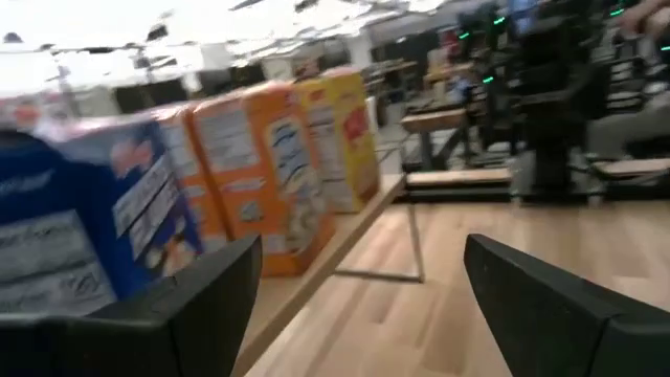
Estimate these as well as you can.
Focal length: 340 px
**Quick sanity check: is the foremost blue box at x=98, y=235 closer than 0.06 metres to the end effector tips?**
No.

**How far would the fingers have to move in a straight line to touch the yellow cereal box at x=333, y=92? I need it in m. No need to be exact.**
0.20

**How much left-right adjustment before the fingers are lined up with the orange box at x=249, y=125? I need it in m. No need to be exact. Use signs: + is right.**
-0.06

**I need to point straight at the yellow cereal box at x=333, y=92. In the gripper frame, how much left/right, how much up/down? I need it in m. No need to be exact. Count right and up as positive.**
-0.01, +0.04

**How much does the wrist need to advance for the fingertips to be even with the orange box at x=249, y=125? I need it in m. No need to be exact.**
0.11

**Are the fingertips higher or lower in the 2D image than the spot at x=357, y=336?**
Higher.

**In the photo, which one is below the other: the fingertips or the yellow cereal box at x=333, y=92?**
The fingertips.

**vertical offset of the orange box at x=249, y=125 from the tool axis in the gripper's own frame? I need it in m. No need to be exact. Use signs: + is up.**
+0.02

